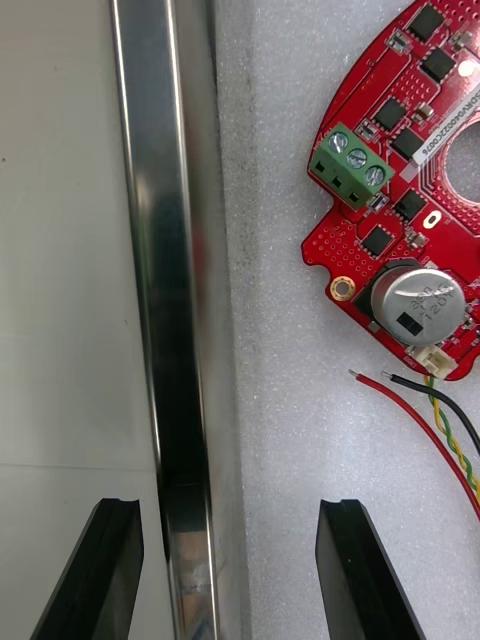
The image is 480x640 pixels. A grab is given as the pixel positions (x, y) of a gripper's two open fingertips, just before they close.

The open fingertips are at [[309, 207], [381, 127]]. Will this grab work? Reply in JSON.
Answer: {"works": true}

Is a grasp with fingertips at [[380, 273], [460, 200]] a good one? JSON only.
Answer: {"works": false, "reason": "misses"}

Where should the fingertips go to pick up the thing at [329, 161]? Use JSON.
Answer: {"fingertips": [[296, 224], [402, 113]]}

